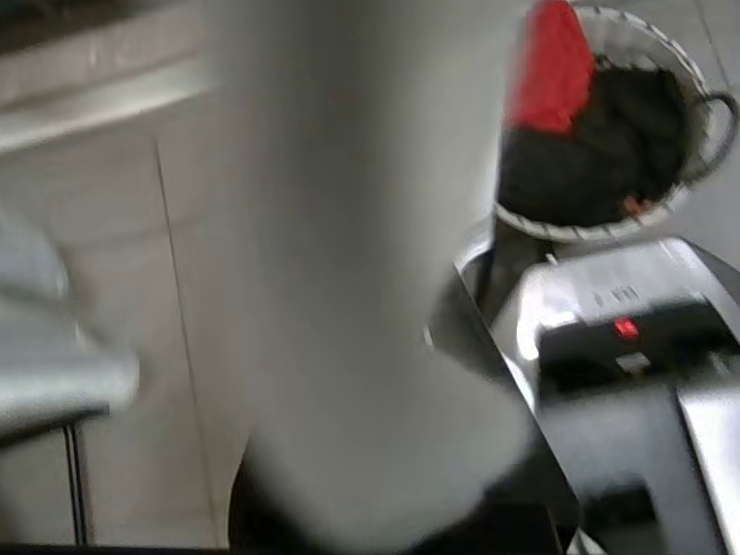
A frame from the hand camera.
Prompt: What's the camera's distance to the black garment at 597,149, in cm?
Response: 88.5 cm

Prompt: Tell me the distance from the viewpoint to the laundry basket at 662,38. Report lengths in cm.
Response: 87.0 cm

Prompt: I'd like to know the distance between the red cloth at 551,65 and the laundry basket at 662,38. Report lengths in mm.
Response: 168 mm

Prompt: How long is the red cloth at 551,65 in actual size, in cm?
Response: 18.6 cm

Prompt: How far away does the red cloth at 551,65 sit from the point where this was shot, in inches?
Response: 34.2 in

